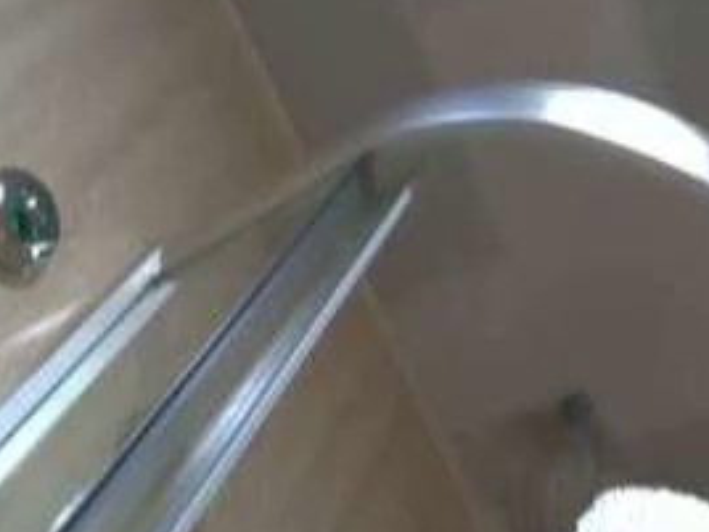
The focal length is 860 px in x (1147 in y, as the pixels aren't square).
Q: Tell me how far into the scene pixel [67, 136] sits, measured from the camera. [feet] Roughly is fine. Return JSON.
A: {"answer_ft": 4}
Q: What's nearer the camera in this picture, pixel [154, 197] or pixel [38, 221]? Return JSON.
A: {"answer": "pixel [38, 221]"}
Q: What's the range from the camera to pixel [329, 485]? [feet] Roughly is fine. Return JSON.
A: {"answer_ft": 5}
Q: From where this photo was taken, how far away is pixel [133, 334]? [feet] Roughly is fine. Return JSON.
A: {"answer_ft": 4}
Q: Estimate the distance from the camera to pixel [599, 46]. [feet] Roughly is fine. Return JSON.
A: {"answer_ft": 4}
